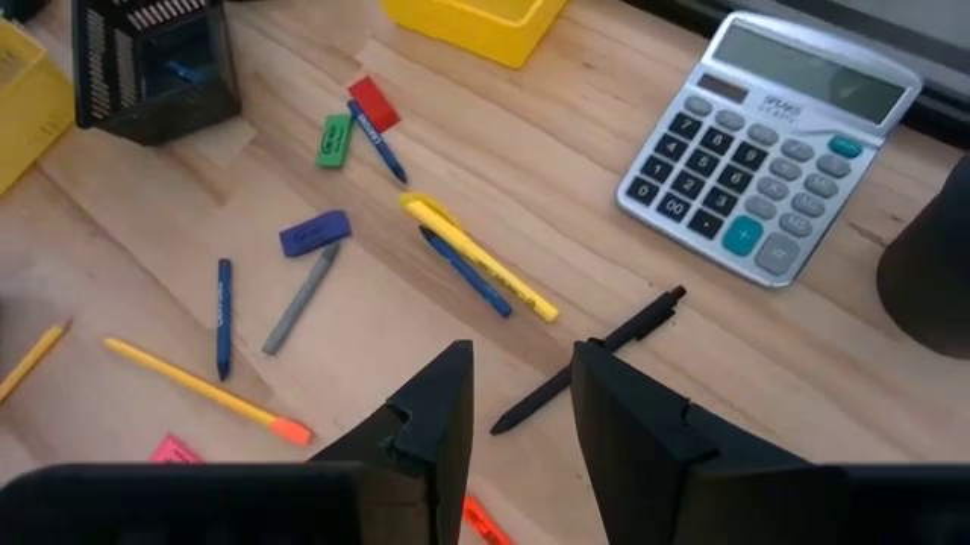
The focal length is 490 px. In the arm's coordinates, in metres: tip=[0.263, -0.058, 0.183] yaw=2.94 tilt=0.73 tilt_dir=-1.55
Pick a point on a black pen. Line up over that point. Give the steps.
Black pen: pixel (643, 321)
Going straight down, the gripper lands at: (561, 421)
Error right in the image ≈ 0.052 m
Error up in the image ≈ 0.057 m
Image right, in the arm's axes = (cos(yaw), sin(yaw)) = (cos(2.94), sin(2.94)) = (-0.980, 0.200)
Image up, in the arm's axes = (-sin(yaw), cos(yaw)) = (-0.200, -0.980)
Move = error right · image right + error up · image up = 0.052 · (-0.980, 0.200) + 0.057 · (-0.200, -0.980) = (-0.062, -0.045) m
New position = tip + move = (0.263, -0.058) + (-0.062, -0.045) = (0.201, -0.103) m
Distance to move = √((-0.062)² + (-0.045)²) = 0.077 m
Lined up before moving (within 0.02 m)? 0.077 ≥ 0.02, so no
